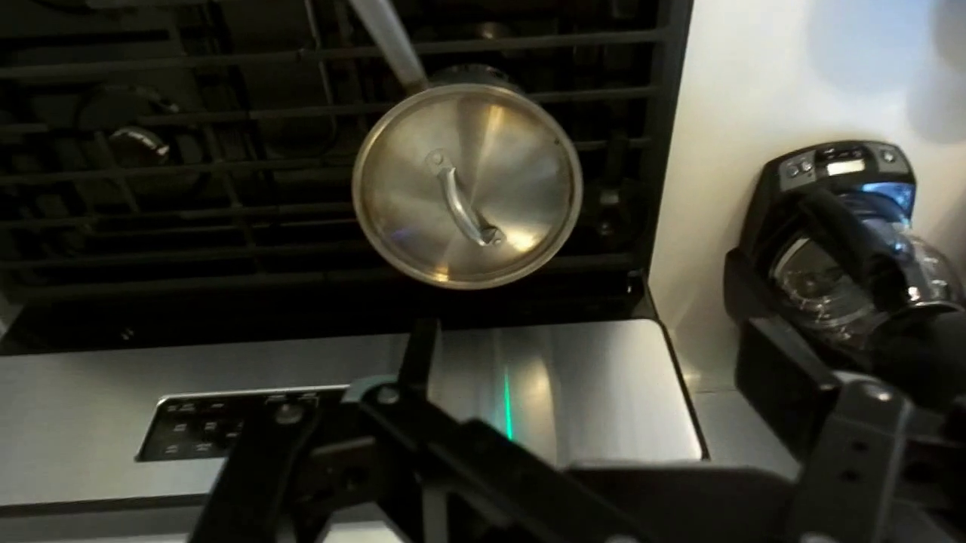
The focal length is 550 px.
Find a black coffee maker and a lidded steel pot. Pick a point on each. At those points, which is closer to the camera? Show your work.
Black coffee maker: pixel (838, 257), depth ≈ 52.3 cm
Lidded steel pot: pixel (513, 173), depth ≈ 46.1 cm
Comparison: 46.1 < 52.3
Answer: lidded steel pot
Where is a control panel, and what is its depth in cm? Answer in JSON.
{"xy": [200, 425], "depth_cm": 51.7}
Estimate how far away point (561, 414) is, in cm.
51.3
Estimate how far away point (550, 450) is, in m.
0.489
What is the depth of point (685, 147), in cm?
57.7
